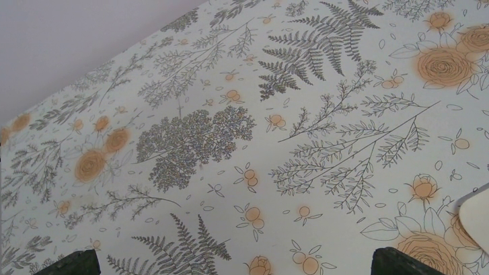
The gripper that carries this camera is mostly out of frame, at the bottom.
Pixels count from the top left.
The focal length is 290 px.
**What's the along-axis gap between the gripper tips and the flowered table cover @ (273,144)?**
180 millimeters.

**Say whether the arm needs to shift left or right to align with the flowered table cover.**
Right.

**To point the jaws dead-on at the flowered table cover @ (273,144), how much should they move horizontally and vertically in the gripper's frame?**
38 millimeters to the right / 30 millimeters down.

